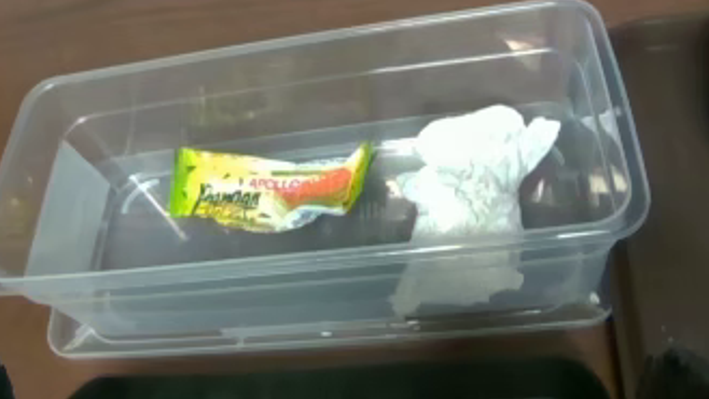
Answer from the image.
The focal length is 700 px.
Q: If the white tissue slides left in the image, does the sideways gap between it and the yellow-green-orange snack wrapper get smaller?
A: yes
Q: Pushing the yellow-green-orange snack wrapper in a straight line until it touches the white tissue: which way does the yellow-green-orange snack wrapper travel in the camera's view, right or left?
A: right
